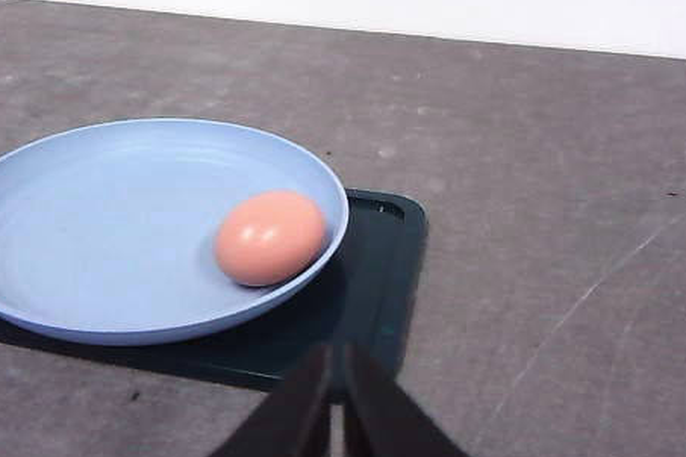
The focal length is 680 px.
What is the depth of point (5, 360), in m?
0.30
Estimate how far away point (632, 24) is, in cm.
67.3
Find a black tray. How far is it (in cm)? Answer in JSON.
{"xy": [356, 301], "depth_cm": 33.5}
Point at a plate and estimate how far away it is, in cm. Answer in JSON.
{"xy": [81, 236], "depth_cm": 36.5}
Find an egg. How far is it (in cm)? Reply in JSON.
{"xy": [271, 236], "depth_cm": 31.9}
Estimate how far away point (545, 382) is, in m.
0.30
